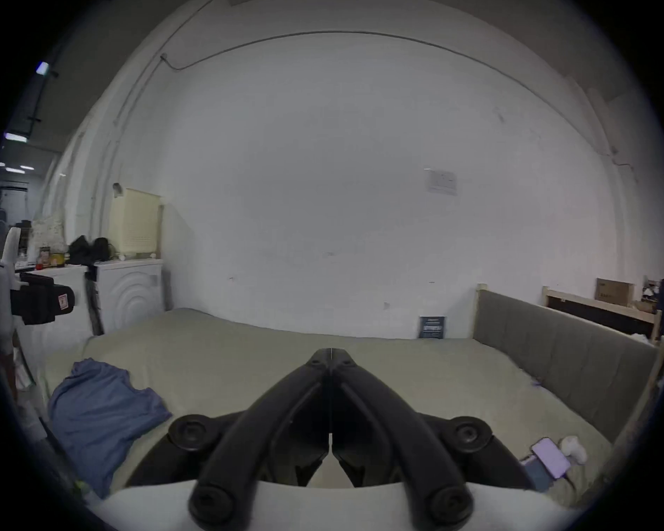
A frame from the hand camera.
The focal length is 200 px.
What's the range from the camera to the spot at (x=329, y=215)?
112.2 cm

What depth does the camera see the spot at (x=264, y=194) at?
114.7 cm

How far back from the lens is the spot at (x=193, y=315)?
110.7 cm

